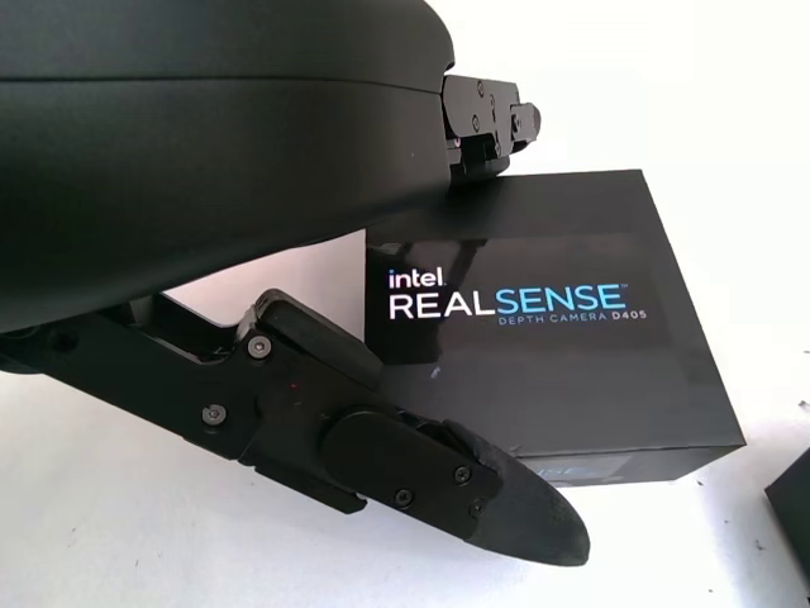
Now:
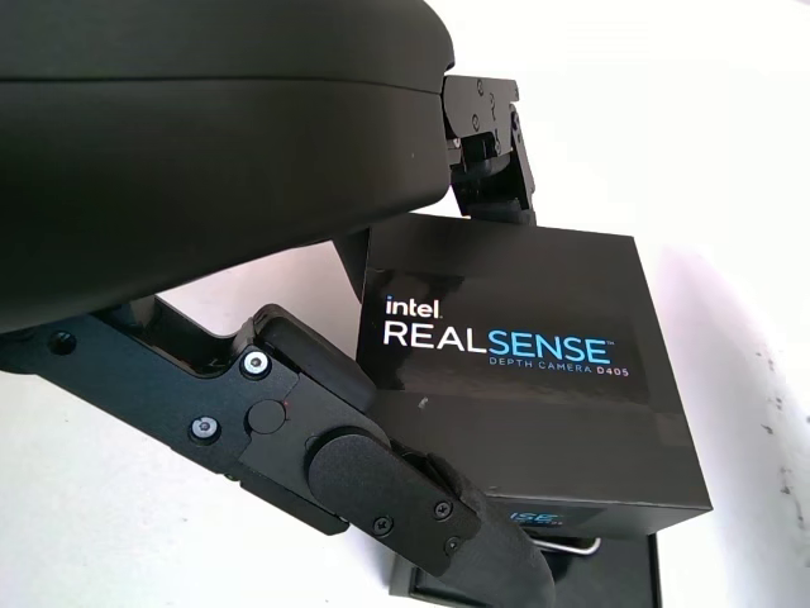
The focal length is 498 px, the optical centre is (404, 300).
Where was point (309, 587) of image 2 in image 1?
out of view
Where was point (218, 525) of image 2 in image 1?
out of view
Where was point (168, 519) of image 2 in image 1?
out of view
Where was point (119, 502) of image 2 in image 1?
out of view
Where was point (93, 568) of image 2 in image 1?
out of view
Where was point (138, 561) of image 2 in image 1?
out of view
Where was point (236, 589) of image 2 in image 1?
out of view
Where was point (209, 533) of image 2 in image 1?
out of view
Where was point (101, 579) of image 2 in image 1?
out of view
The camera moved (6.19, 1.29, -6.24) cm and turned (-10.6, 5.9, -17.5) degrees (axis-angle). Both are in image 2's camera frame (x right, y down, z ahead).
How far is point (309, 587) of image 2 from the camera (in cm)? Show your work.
Same point in image 1: out of view, so can't triangulate
Depth ≈ 19.0 cm
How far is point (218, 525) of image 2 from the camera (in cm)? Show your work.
Same point in image 1: out of view, so can't triangulate
Depth ≈ 19.3 cm
